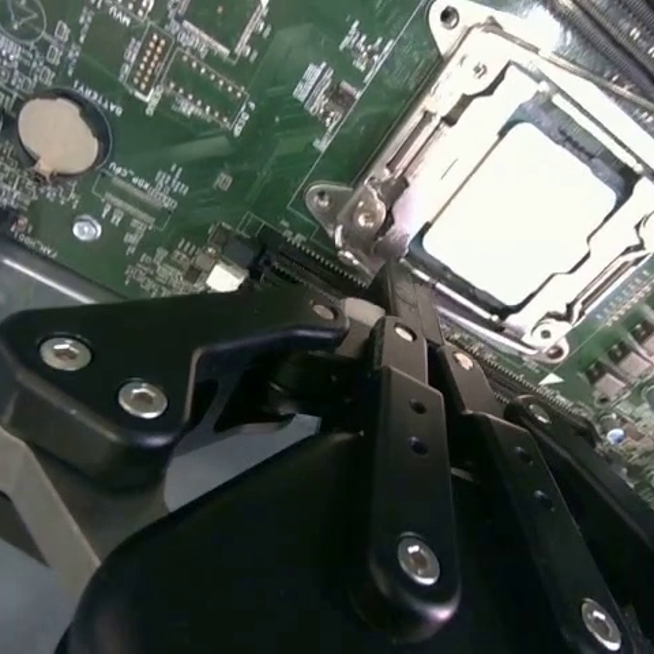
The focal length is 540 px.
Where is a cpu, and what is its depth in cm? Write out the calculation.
Location: (521, 210)
Endpoints: (472, 284), (574, 156)
Size in pixels = √((574 - 472)² + (284 - 156)²) = 164 px
Real size ≈ 4.4 cm
Distance = focal length × real size / size in pixels = 540 × 4.4 / 164 = 14.5 cm
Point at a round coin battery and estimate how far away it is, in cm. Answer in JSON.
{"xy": [61, 134], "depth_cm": 13.7}
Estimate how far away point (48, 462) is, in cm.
6.8
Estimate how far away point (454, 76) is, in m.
0.132
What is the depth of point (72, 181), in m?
0.150
